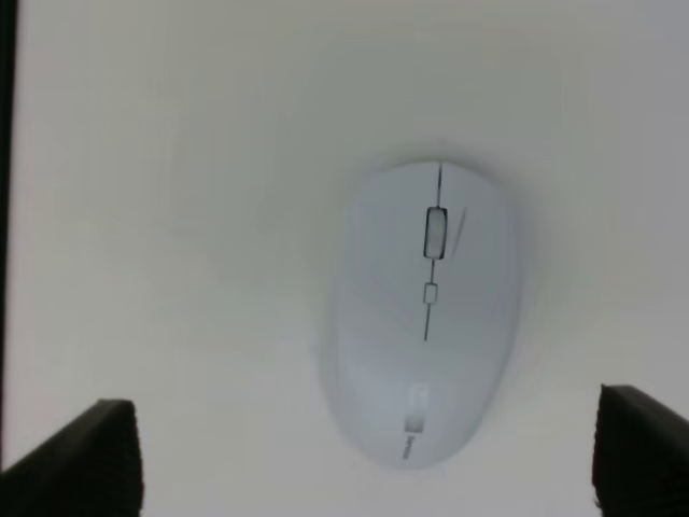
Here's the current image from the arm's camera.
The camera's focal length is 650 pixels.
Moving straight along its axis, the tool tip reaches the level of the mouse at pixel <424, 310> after 9.5 centimeters.
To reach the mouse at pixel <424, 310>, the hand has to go right.
